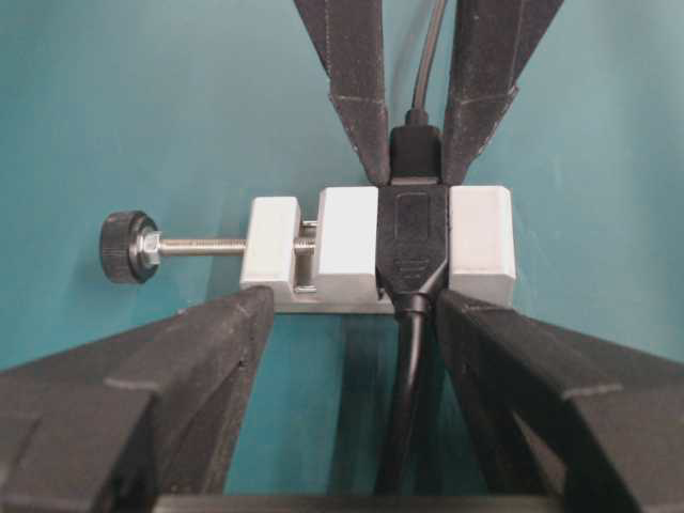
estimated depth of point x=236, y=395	13.6 centimetres
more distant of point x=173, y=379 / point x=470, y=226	point x=470, y=226
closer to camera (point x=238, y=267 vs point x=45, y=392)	point x=45, y=392
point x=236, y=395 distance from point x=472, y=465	5.7 centimetres
